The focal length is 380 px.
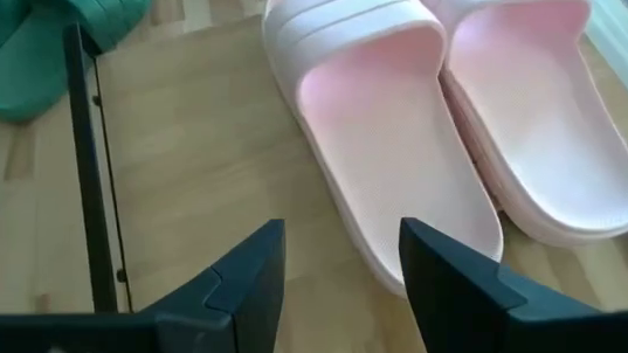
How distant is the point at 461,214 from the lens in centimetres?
20.1

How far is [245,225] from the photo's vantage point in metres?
0.222

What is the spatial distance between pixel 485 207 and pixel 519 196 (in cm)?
1.9

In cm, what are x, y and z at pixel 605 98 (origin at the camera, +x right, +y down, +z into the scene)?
(20.1, -5.4, 26.2)

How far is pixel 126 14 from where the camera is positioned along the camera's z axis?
0.446 m

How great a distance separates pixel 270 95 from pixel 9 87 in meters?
0.335

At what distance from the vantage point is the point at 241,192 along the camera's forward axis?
228 mm

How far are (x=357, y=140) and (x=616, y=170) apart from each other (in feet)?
0.459

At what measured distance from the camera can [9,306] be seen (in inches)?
13.68

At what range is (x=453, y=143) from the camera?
214 mm

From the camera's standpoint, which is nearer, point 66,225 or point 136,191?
point 136,191

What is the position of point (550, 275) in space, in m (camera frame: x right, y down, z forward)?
(0.225, 0.094, 0.364)

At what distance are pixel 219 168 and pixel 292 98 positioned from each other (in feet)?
0.208

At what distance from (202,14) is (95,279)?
0.373 m

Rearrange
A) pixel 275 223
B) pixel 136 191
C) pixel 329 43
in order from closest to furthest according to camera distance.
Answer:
1. pixel 275 223
2. pixel 329 43
3. pixel 136 191

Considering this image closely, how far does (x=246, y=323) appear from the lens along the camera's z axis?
0.065 m

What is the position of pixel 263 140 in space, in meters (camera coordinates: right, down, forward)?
(-0.032, -0.023, 0.240)

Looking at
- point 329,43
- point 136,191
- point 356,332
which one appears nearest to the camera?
point 329,43

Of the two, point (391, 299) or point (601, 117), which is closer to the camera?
point (601, 117)

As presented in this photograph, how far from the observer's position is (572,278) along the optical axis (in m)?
0.363

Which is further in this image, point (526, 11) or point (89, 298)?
point (89, 298)

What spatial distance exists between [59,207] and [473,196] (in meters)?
0.386

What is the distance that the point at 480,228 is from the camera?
0.647 feet
